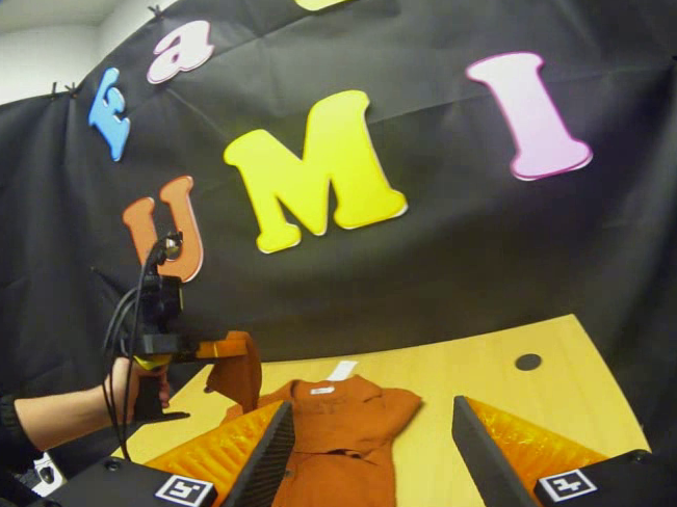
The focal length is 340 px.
the rust-orange buttoned garment near (338, 496) vs the white tag near (340, 369) farther: the white tag
range to the pale wooden table near (536, 412): 41.7 cm
the spot at pixel (561, 105) distance to camera: 49.3 cm
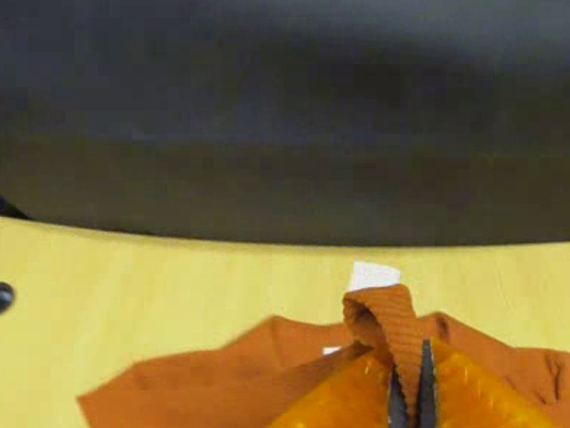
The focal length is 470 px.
the garment near (557, 385) vs the spot at pixel (550, 182) farther: the spot at pixel (550, 182)
range to the spot at pixel (409, 223): 44.9 cm
the spot at pixel (396, 45) distance to camera: 30.3 cm
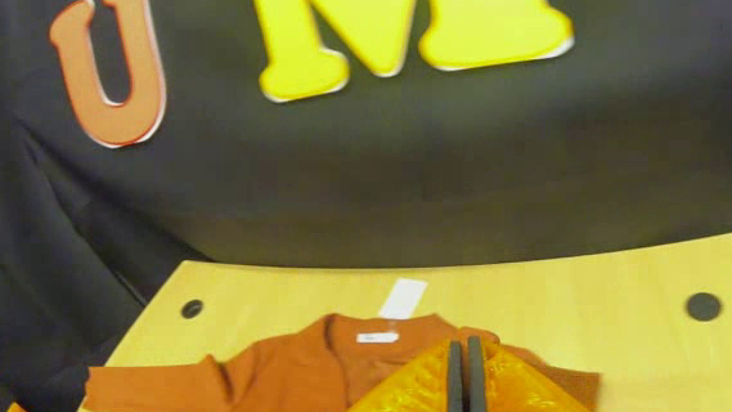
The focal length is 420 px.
the spot at pixel (533, 23) vs the garment near (270, 389) farther: the garment near (270, 389)
range to the spot at pixel (578, 98): 39.4 cm
the spot at pixel (238, 344) distance to camera: 62.1 cm
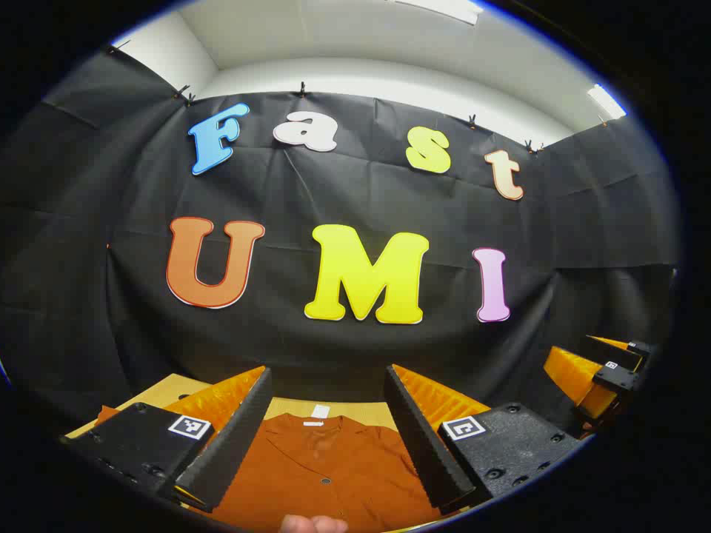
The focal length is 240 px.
the spot at pixel (464, 204) vs the spot at pixel (252, 363) farther: the spot at pixel (464, 204)
range to the black cloth wall near (338, 199): 66.0 cm
the spot at pixel (233, 109) distance to camera: 62.8 cm
